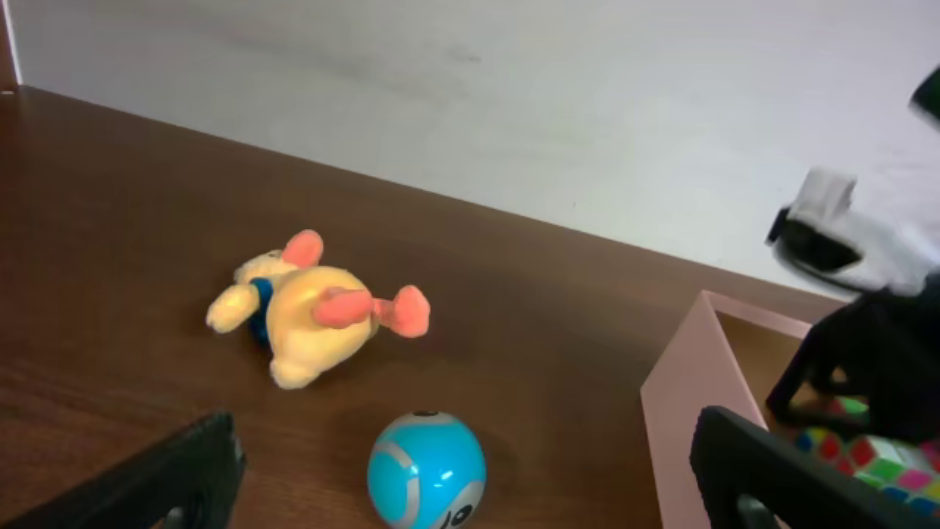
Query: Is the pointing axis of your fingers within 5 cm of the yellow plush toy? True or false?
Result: false
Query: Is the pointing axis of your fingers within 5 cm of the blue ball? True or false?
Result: false
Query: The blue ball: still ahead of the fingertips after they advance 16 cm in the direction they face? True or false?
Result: false
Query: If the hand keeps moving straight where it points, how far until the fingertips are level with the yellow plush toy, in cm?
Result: 16.7 cm
